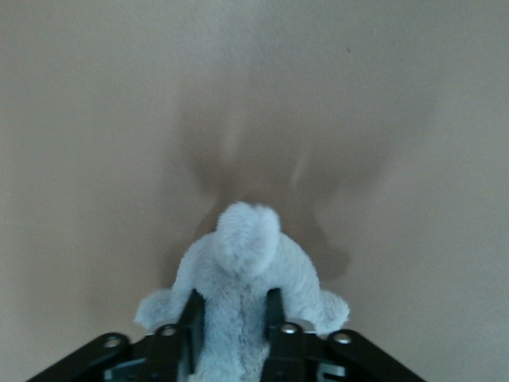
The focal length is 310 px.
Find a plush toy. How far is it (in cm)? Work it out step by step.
Position in the image: (246, 259)
Edge pixels: (202, 351), (302, 249)
Apparent size = √((302 - 202)² + (351 - 249)²) = 143 px
Actual size ≈ 6.6 cm
Depth = focal length · actual size / apparent size = 310 · 6.6 / 143 = 14.3 cm
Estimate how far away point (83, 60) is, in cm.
16.5
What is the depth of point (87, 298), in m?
0.21
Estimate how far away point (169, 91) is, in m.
0.17
